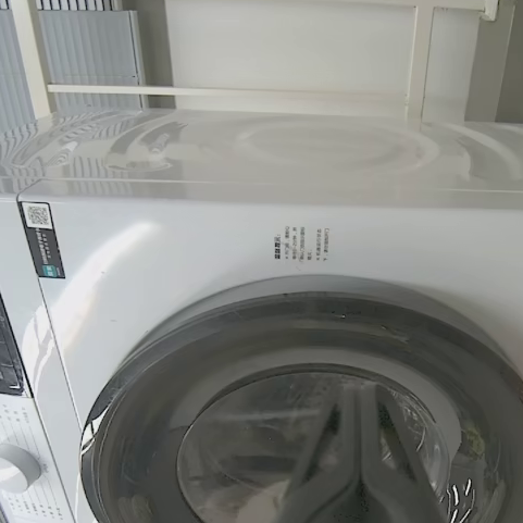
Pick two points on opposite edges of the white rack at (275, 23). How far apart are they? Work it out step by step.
Physical size ≈ 74.2 cm
Opposite edges: (14, 23), (432, 23)
Apparent size = 432 - 14 = 418 px
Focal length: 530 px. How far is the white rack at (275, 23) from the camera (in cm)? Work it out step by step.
Depth = focal length · physical size / apparent size = 530 · 74.2 / 418 = 94.1 cm
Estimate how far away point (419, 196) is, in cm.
42.7
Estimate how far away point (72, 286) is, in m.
0.43
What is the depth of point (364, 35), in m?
1.01
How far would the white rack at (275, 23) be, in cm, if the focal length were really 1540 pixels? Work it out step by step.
Depth = focal length · physical size / apparent size = 1540 · 74.2 / 418 = 273.4 cm
